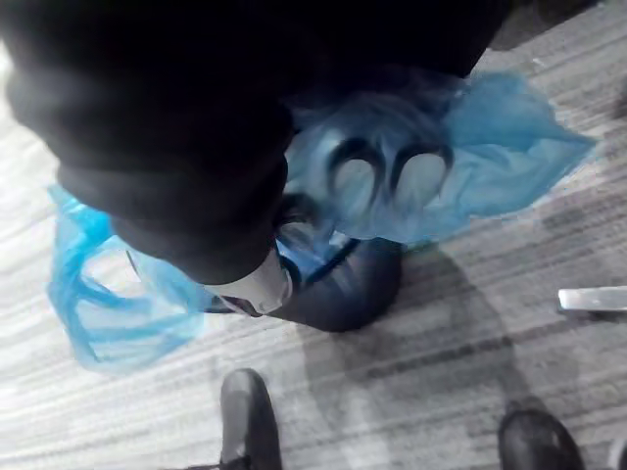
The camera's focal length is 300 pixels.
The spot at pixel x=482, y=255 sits 467 mm from the camera.
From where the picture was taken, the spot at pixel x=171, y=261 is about 93 mm away.
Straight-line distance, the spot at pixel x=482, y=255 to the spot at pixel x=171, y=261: 493 mm.
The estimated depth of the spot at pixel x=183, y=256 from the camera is 89 mm.
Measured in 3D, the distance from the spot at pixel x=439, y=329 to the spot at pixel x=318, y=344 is 190 mm.
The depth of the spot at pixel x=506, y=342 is 413 mm.
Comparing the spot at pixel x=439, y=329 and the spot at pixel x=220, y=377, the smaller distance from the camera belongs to the spot at pixel x=439, y=329.
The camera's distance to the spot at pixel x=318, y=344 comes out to 494 mm.
